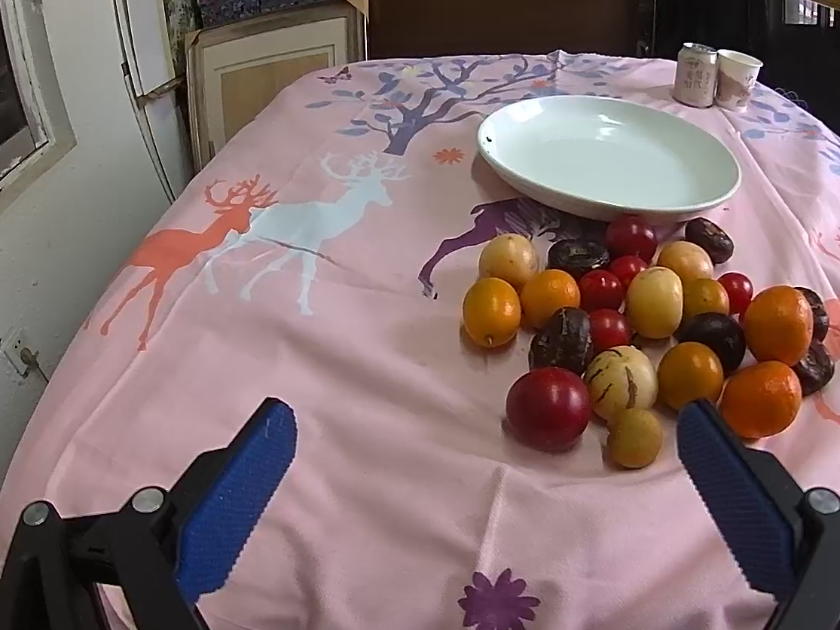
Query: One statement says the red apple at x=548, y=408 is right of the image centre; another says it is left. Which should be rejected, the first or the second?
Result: the second
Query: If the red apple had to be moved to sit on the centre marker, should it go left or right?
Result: left
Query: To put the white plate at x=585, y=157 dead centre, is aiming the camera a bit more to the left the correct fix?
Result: no
